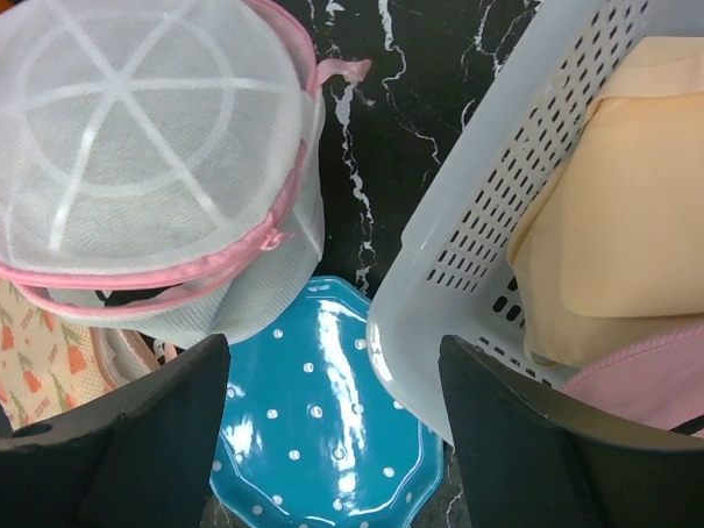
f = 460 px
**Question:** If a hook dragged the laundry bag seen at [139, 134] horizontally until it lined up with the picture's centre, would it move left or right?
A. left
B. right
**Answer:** B.

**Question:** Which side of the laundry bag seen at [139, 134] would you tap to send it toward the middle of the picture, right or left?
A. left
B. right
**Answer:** A.

